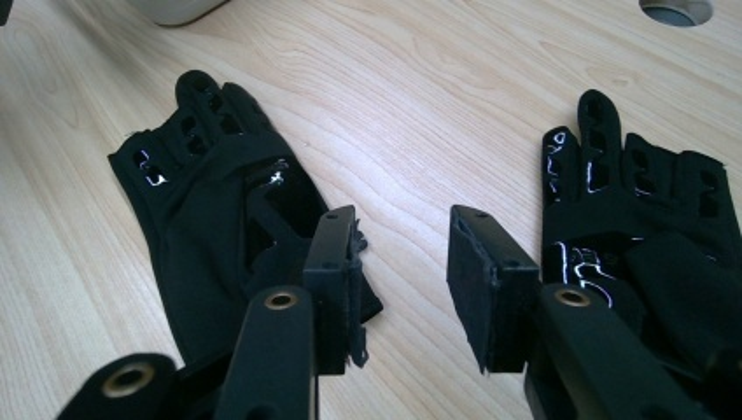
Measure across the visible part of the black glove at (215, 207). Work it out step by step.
True size ≈ 9.5 cm
Opposite edges: (146, 233), (307, 175)
Size in the image = √((307 − 146)² + (233 − 175)²) = 171 px
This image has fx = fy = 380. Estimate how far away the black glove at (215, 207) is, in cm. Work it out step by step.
Depth = focal length × true size / size in the image = 380 × 9.5 / 171 = 21.1 cm
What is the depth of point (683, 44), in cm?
26.8
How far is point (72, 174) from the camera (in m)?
0.249
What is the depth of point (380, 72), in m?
0.275
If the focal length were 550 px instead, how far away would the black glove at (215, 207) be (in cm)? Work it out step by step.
Depth = focal length × true size / size in the image = 550 × 9.5 / 171 = 30.6 cm
